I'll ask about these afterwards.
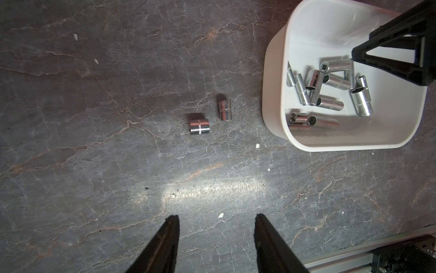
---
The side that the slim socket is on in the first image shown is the right.
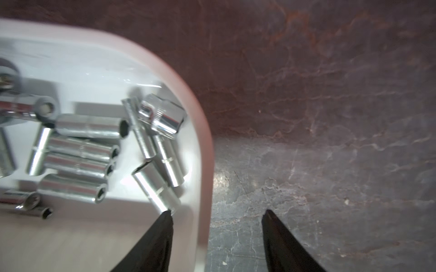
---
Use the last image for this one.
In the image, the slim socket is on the left.
